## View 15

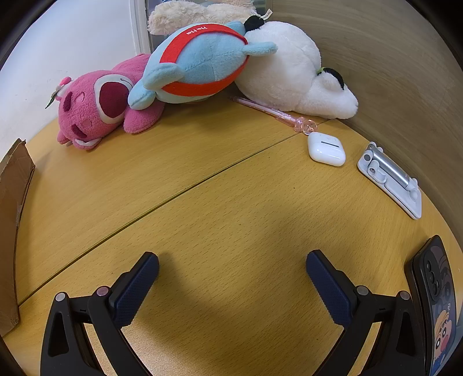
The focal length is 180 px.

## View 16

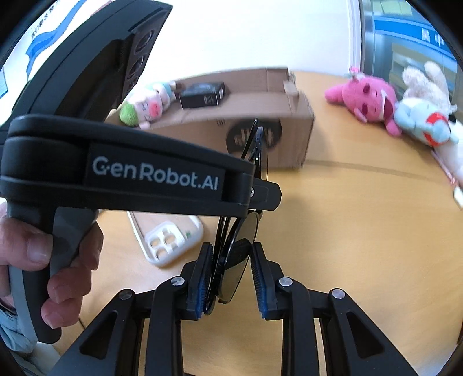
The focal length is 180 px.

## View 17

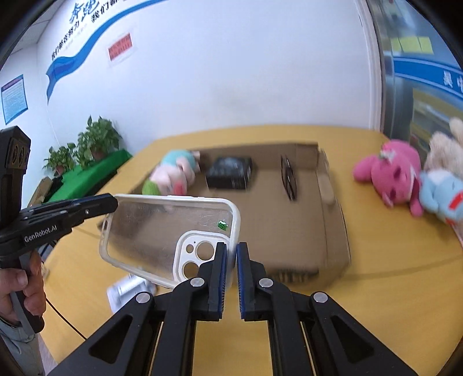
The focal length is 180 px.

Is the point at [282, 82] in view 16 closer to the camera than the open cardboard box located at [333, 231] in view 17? No
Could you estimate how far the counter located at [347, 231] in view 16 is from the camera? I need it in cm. 17.1cm
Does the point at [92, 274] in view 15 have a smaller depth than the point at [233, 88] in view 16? Yes
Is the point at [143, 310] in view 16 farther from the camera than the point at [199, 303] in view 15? No
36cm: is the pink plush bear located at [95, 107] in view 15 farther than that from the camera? No
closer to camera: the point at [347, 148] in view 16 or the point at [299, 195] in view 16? The point at [299, 195] in view 16
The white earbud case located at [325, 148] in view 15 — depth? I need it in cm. 16.7cm
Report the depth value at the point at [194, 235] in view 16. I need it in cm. 19.3cm
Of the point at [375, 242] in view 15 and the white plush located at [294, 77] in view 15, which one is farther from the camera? The white plush located at [294, 77] in view 15
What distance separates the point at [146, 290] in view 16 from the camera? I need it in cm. 16.2cm
